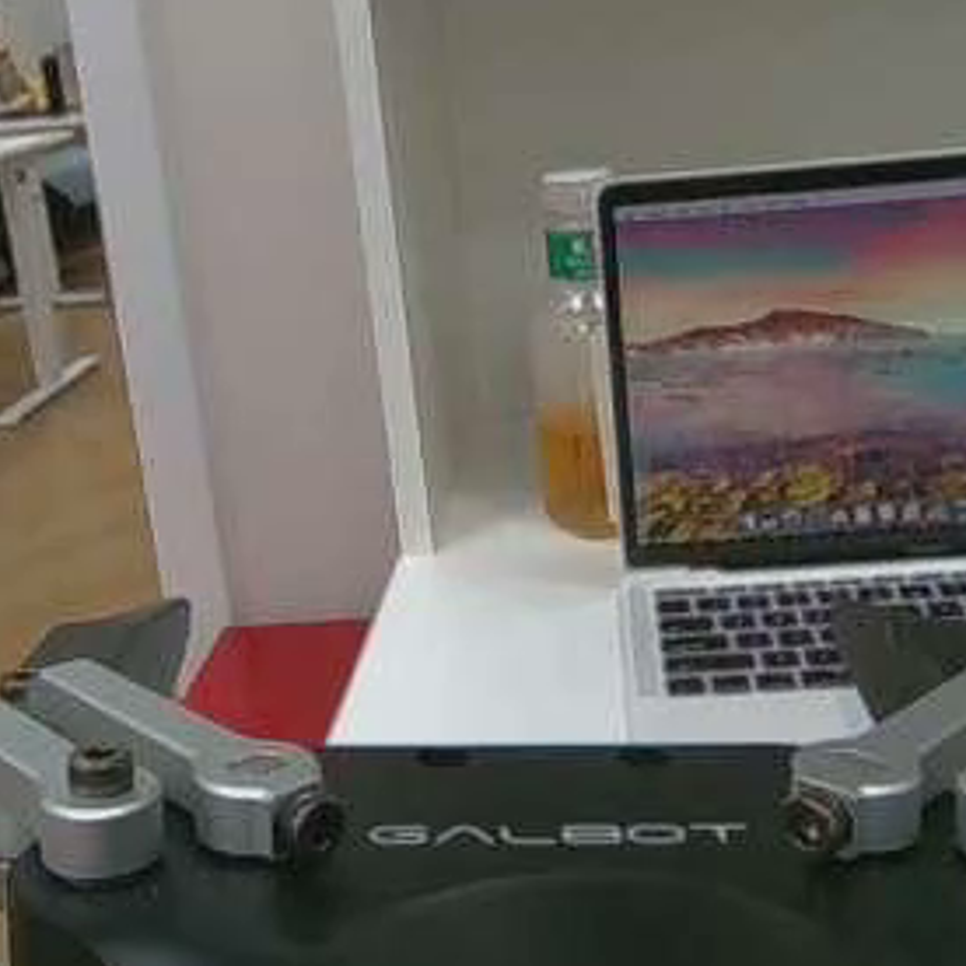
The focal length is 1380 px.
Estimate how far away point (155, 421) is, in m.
1.034
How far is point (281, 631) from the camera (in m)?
1.065
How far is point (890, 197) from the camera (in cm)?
62.7
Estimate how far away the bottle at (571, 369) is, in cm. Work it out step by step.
Real span ≈ 20.4 cm
Opposite edges: (568, 173), (575, 534)
Span in pixels = √((575 - 568)² + (534 - 173)²) = 361 px
Distance from the camera = focal length × real span / span in pixels = 1380 × 20.4 / 361 = 78.0 cm
